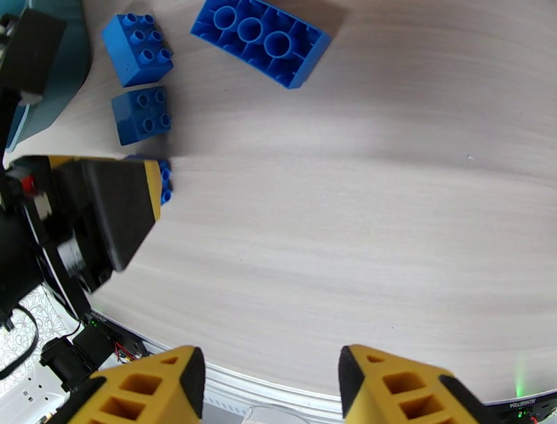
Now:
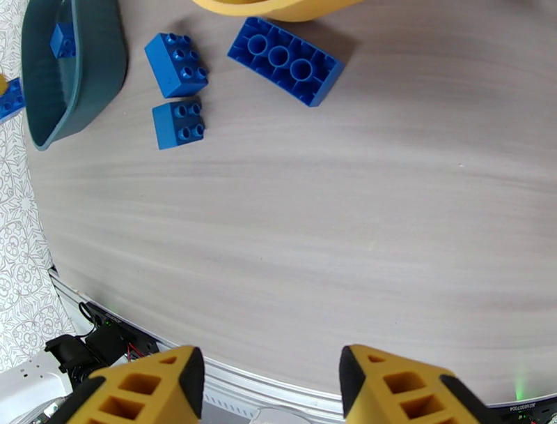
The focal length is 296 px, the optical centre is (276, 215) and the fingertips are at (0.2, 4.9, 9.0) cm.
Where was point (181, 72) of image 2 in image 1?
[140, 56]
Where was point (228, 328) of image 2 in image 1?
[214, 331]
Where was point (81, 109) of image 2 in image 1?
[45, 103]
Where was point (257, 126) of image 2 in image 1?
[230, 113]
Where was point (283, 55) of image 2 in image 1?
[256, 28]
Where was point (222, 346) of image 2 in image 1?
[211, 348]
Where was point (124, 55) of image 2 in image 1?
[87, 42]
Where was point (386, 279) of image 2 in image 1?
[381, 282]
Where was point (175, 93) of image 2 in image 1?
[135, 81]
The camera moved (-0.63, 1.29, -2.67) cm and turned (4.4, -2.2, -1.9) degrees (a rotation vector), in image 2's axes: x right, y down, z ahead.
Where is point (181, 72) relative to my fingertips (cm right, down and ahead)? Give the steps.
In image 1: (140, 56)
Lens distortion: too large to triangulate
Depth: about 17.0 cm
Right of the camera: about -6.2 cm
Down from the camera: about -9.4 cm
From the fingertips = (right, down, depth) - fingertips = (-6.2, -9.4, 17.0) - (0.2, 4.9, 9.0) = (-6.4, -14.3, 8.0) cm
If I closed now, would that point be between the fingertips? no
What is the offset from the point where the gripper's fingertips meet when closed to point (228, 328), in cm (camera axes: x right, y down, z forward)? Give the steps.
In image 1: (214, 331)
Lens distortion: small
Without the rotation = (214, 331) rotated by (-4.4, 2.2, 1.9) degrees = (220, 355)
Parallax in y = 355 - 328 = 27 px
Pixels from centre = 355 - 215 = 140 px
Depth = (focal length * move down - pixels from centre * move ahead) / parallax = (296 * 1.29 - 140 * (-2.67)) / 27 = (381.84 - (-373.8)) / 27 = 755.64 / 27 = 28.0 cm
Right of the camera: about -4.9 cm
Down from the camera: about 11.5 cm
From the fingertips = (right, down, depth) - fingertips = (-4.9, 11.5, 28.0) - (0.2, 4.9, 9.0) = (-5.1, 6.6, 19.0) cm
If I closed now, would that point be between the fingertips? no
